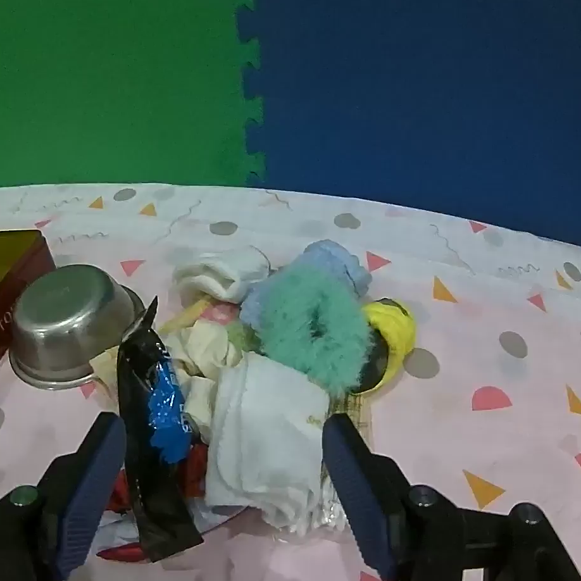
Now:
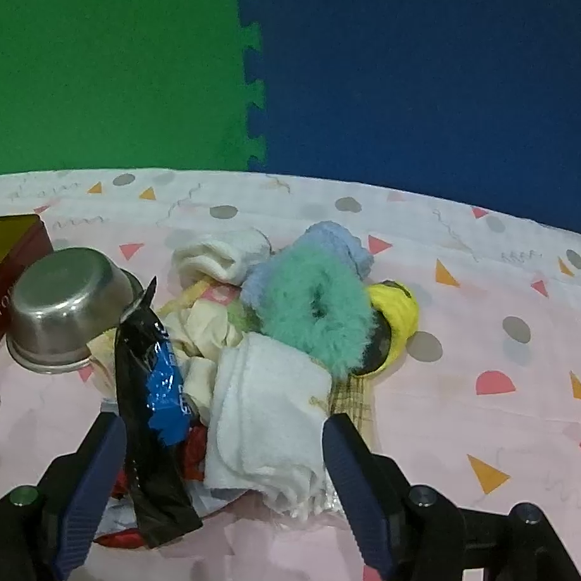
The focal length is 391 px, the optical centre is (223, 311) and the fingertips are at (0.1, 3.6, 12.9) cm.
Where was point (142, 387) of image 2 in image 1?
[143, 406]
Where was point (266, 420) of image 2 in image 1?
[264, 439]
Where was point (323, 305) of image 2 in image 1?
[321, 325]
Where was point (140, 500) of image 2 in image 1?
[142, 518]
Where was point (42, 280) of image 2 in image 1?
[44, 297]
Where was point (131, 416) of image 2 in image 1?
[133, 435]
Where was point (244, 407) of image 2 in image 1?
[243, 427]
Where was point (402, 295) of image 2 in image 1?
[399, 313]
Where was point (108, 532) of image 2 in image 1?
[111, 546]
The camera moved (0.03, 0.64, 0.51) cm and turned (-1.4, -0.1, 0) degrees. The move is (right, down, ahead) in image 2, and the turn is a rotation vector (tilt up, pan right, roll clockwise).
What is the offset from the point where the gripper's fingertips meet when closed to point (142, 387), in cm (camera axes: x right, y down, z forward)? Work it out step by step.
Same point in image 1: (143, 406)
Lens distortion: small
Without the rotation = (143, 406) rotated by (1.4, 0.1, 0) degrees = (144, 396)
Shift in y = 396 - 387 = 9 px, too small to triangulate
Depth by eye: about 21.0 cm
Right of the camera: about -4.5 cm
Down from the camera: about 4.2 cm
Offset = (right, down, depth) - fingertips = (-4.5, 4.2, 21.0) - (0.1, 3.6, 12.9) = (-4.6, 0.6, 8.1) cm
Would closing now pinch that exact spot? no
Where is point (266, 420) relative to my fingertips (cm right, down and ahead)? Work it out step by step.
Same point in image 1: (264, 439)
Lens distortion: too large to triangulate
Depth by eye: about 17.4 cm
Right of the camera: about 2.0 cm
Down from the camera: about 5.0 cm
Offset = (right, down, depth) - fingertips = (2.0, 5.0, 17.4) - (0.1, 3.6, 12.9) = (1.9, 1.4, 4.5) cm
Would closing now pinch that exact spot? no
